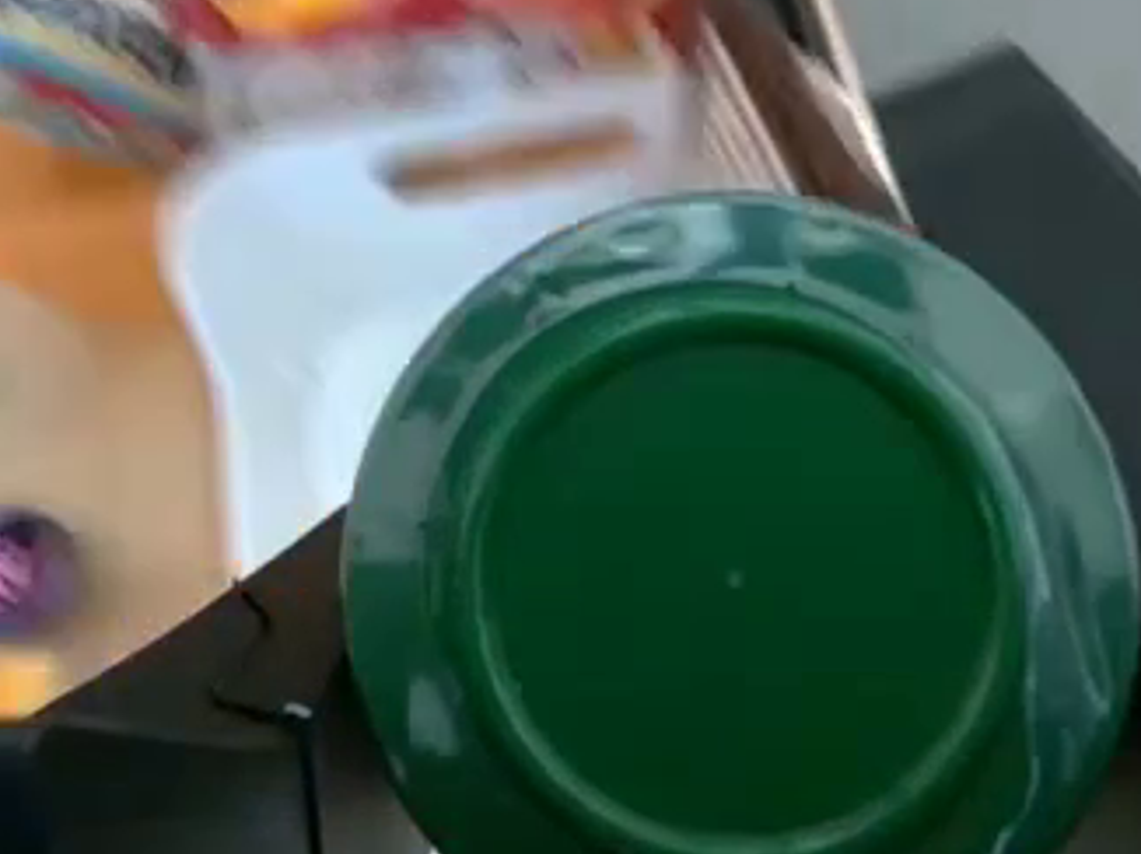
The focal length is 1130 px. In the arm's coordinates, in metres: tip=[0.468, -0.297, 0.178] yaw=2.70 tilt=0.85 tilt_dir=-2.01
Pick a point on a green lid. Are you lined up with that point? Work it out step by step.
Green lid: at (736, 561)
Where the gripper would land if lowered vertically: (692, 492)
Gap right in the image ≈ -0.001 m
Gap up in the image ≈ -0.018 m
Image right, in the arm's axes = (cos(yaw), sin(yaw)) = (cos(2.70), sin(2.70)) = (-0.904, 0.427)
Image up, in the arm's axes = (-sin(yaw), cos(yaw)) = (-0.427, -0.904)
Move = gap right × image right + gap up × image up = -0.001 × (-0.904, 0.427) + (-0.018) × (-0.427, -0.904) = (0.009, 0.016) m
Target = tip + move = (0.468, -0.297) + (0.009, 0.016) = (0.477, -0.281) m
Distance to move = √(0.009² + 0.016²) = 0.018 m
Lined up (within 0.02 m)? 0.018 < 0.02, so yes
